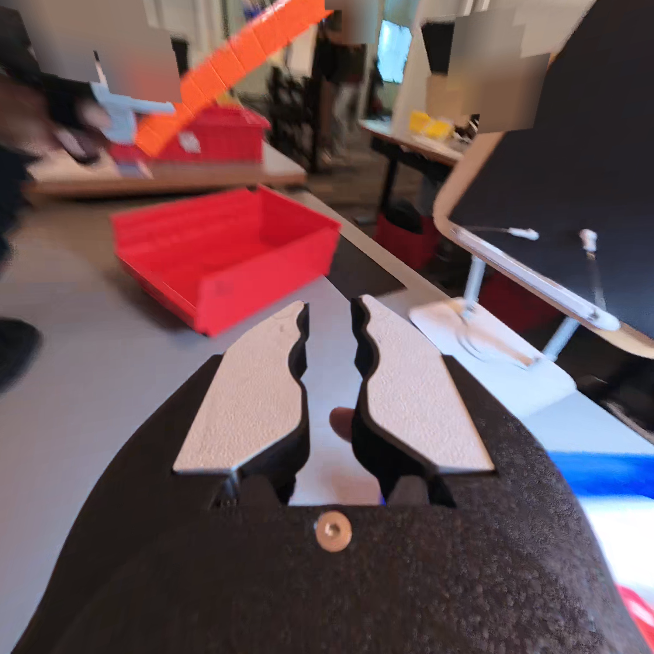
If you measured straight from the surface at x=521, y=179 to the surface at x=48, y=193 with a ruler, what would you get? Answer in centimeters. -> 86.2 cm
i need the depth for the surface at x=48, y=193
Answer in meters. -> 0.624 m
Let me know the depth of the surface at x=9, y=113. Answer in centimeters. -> 25.5 cm
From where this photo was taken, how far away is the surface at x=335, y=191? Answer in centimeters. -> 315.3 cm
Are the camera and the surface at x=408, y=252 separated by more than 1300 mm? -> yes
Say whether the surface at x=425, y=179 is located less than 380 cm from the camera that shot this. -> yes
